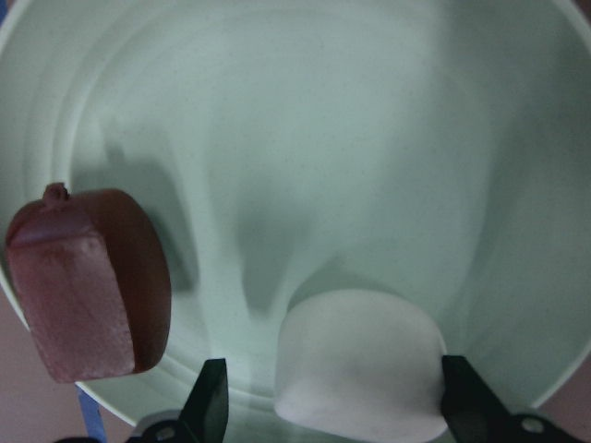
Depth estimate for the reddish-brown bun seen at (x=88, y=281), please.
12.3 cm

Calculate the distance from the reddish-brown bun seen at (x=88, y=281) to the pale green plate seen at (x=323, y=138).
8.2 cm

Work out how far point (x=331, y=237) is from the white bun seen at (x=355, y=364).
4.3 cm

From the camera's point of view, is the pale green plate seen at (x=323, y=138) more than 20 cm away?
No

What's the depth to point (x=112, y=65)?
13.1 cm

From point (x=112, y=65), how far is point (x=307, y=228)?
8.1 cm

